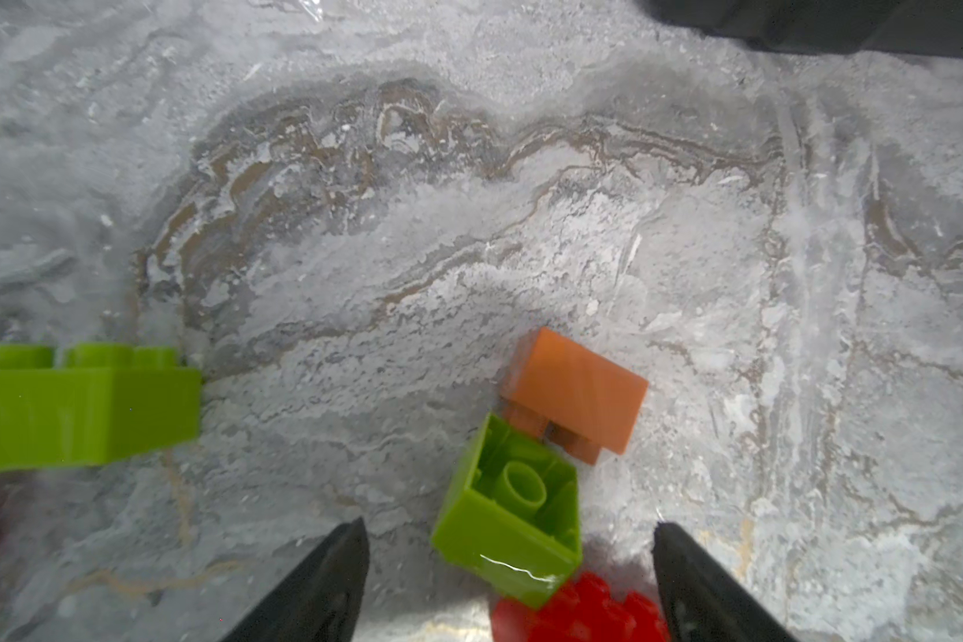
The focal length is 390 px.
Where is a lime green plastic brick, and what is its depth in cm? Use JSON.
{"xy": [96, 410], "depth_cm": 8.5}
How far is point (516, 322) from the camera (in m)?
0.128
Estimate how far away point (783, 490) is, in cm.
13.5
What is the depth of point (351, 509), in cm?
11.6
